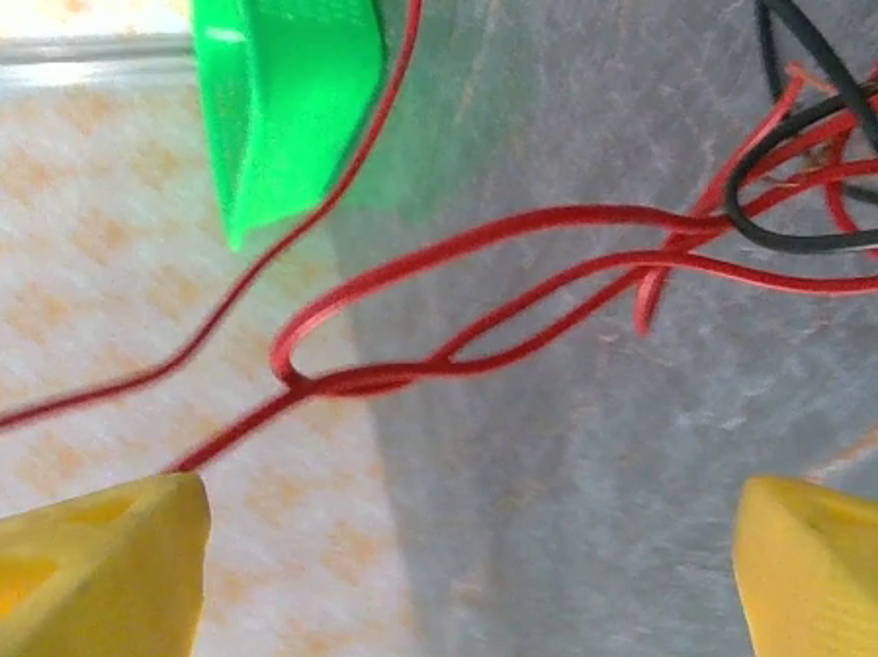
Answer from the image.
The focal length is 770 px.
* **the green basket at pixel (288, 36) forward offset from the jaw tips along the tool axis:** 0.41 m.
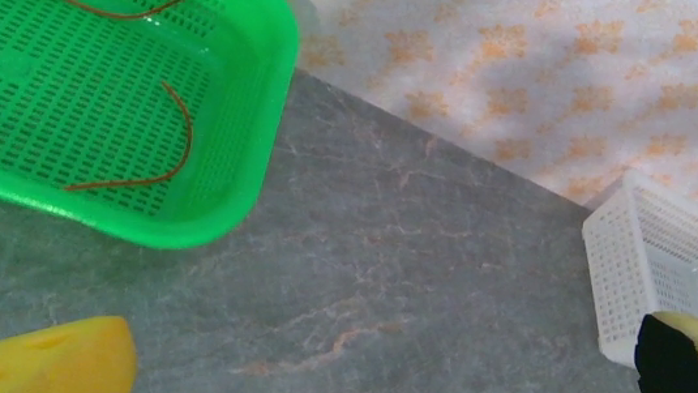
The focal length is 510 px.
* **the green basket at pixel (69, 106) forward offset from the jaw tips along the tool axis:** 0.31 m.
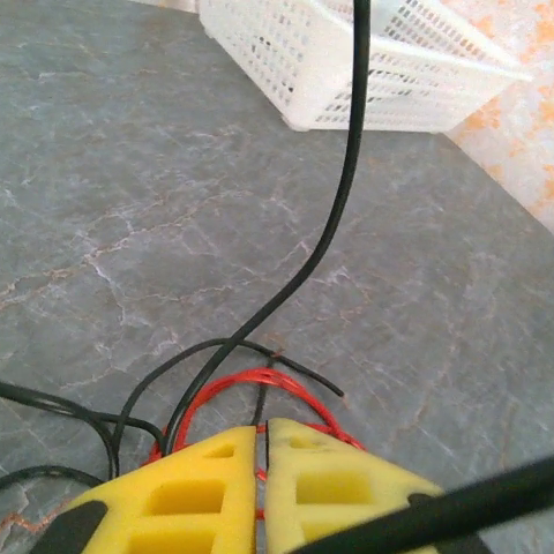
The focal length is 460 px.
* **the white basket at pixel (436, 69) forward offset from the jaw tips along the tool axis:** 0.37 m.
